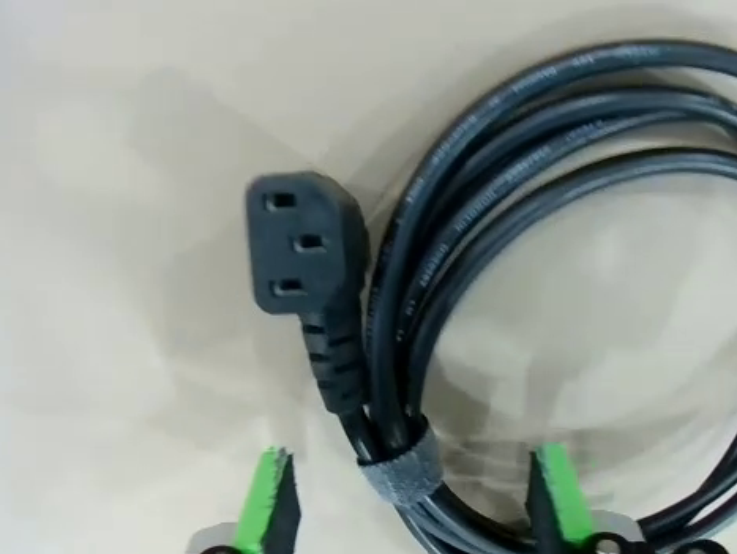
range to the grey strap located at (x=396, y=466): 12 cm.
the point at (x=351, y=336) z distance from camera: 12 cm.
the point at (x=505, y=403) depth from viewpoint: 15 cm.
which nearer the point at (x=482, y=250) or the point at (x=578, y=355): The point at (x=482, y=250).
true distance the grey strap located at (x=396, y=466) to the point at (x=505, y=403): 4 cm.
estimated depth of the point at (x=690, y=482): 18 cm.
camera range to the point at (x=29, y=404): 15 cm.
